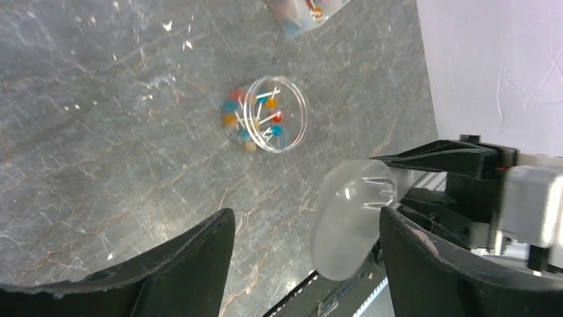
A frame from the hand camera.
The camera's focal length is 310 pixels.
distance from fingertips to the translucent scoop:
0.082 m.
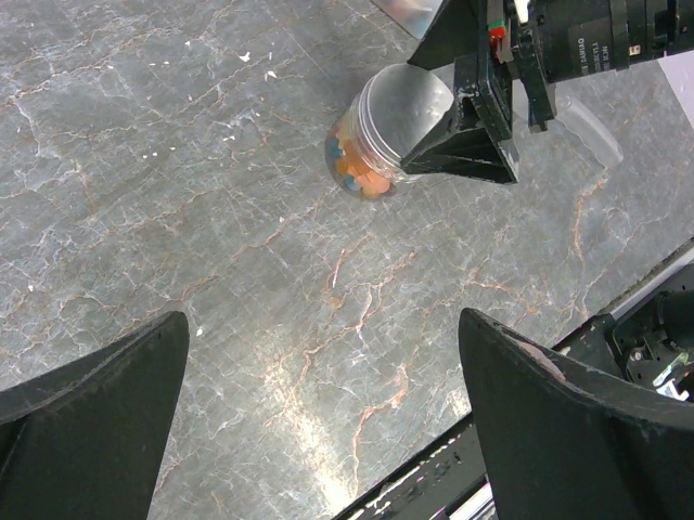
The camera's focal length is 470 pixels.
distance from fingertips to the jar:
0.245 m.
